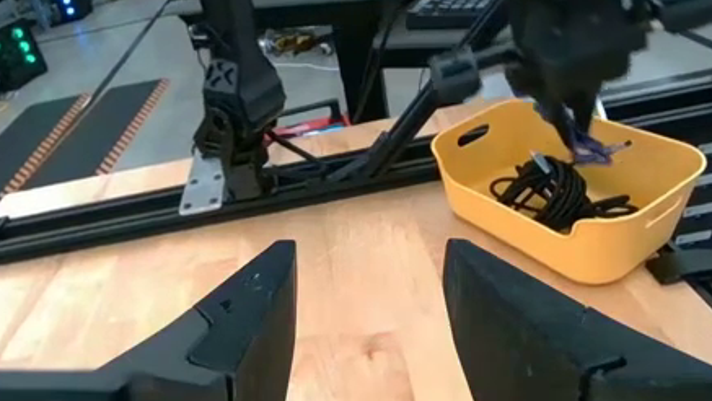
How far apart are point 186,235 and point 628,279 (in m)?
0.440

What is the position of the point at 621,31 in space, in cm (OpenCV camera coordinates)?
(15.1, -9.7, 30.8)

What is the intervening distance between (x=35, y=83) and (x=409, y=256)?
4672 millimetres

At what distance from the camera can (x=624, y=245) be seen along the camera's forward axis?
417 millimetres

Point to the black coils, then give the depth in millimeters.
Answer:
[551,191], 496 millimeters

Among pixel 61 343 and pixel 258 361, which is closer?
pixel 258 361

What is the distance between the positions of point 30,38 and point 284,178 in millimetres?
4831

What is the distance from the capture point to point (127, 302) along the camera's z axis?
0.511 m

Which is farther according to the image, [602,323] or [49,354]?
[49,354]

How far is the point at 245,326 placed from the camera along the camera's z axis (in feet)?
0.226

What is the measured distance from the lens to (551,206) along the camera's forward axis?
0.486 metres

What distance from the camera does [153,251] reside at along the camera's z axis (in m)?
0.574

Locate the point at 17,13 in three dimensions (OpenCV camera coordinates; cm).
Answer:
(-321.1, -176.5, 468.3)

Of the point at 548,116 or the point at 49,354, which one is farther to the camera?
the point at 49,354

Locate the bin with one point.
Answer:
(494, 183)

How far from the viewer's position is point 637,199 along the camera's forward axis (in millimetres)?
500

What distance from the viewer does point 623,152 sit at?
0.500 meters

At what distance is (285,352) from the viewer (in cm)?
9.3

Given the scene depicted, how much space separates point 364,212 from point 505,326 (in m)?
0.500
